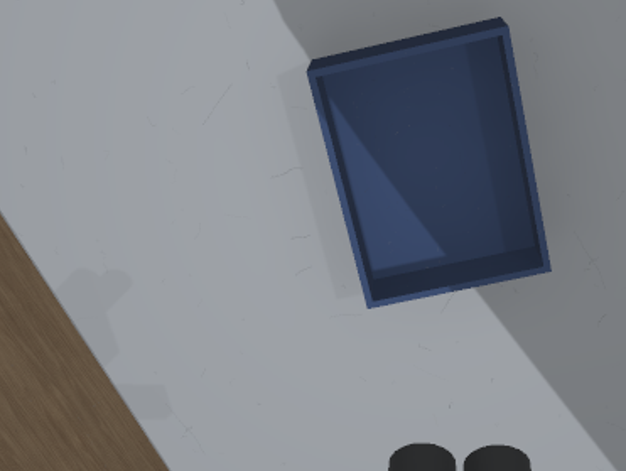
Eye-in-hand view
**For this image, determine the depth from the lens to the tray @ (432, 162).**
32.7cm

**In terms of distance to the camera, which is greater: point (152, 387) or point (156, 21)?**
point (152, 387)

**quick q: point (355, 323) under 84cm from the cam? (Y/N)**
Y

